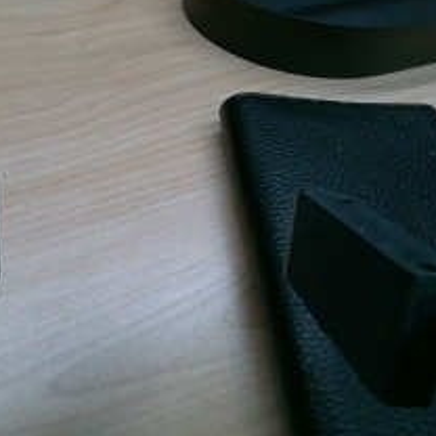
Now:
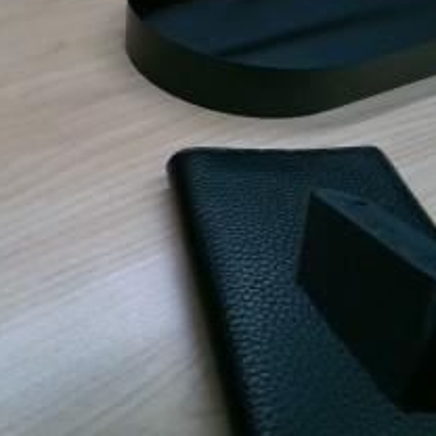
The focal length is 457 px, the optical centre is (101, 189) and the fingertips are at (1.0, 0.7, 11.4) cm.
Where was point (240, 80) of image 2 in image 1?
[296, 37]
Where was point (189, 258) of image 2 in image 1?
[240, 193]
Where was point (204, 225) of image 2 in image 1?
[255, 159]
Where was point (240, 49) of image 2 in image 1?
[298, 10]
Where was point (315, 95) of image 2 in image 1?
[372, 57]
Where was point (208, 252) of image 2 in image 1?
[258, 183]
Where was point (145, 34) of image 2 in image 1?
out of view
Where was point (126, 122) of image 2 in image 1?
[181, 72]
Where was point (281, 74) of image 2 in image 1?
[340, 31]
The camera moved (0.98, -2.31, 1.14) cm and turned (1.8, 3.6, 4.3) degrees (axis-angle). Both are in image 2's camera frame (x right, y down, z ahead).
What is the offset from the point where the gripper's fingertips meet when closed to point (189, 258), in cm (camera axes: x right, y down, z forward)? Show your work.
Same point in image 1: (240, 193)
Lens distortion: small
With the camera's turn undone = (240, 193) rotated by (-1.8, -3.6, -4.3) degrees = (210, 198)
Disparity in y = 198 - 258 = -60 px
Pixels from centre = 198 - 189 = 9 px
Depth = (focal length * move down - pixels from centre * move ahead) / disparity = (457 * (-2.31) - 9 * 1.14) / (-60) = (-1055.67 - 10.26) / (-60) = -1065.93 / (-60) = 17.8 cm
Right of the camera = (x - centre x) * depth / focal length = (189 - 101) * 17.8 / 457 = 3.4 cm
Down from the camera = (y - centre y) * depth / focal length = (258 - 189) * 17.8 / 457 = 2.7 cm
Offset = (right, down, depth) - fingertips = (3.4, 2.7, 17.8) - (1.0, 0.7, 11.4) = (2.4, 2.0, 6.4) cm
Would the fingertips close on that exact spot? no
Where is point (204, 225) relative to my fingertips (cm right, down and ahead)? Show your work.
Same point in image 1: (255, 159)
Lens distortion: small
With the camera's turn undone = (255, 159) rotated by (-1.8, -3.6, -4.3) degrees = (221, 164)
Disparity in y = 164 - 225 = -61 px
Pixels from centre = 164 - 189 = -25 px
Depth = (focal length * move down - pixels from centre * move ahead) / disparity = (457 * (-2.31) - (-25) * 1.14) / (-61) = (-1055.67 - (-28.5)) / (-61) = -1027.17 / (-61) = 16.8 cm
Right of the camera = (x - centre x) * depth / focal length = (204 - 101) * 16.8 / 457 = 3.8 cm
Down from the camera = (y - centre y) * depth / focal length = (225 - 189) * 16.8 / 457 = 1.3 cm
Offset = (right, down, depth) - fingertips = (3.8, 1.3, 16.8) - (1.0, 0.7, 11.4) = (2.8, 0.6, 5.4) cm
Would the fingertips close on that exact spot? no
